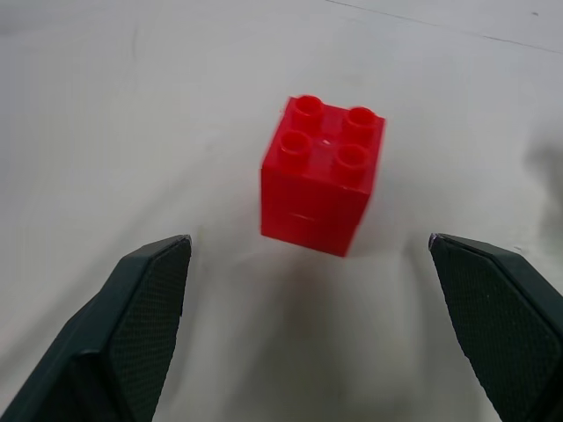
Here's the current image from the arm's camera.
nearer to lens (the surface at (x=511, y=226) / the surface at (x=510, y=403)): surface at (x=510, y=403)
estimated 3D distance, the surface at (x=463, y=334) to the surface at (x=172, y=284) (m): 0.070
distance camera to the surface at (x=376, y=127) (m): 0.102
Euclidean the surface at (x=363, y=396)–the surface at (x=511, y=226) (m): 0.086
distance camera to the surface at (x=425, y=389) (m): 0.097
